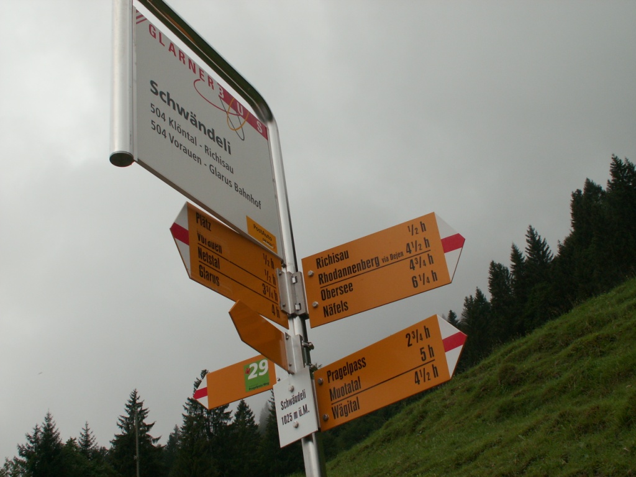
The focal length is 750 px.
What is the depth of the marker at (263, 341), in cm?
215.5
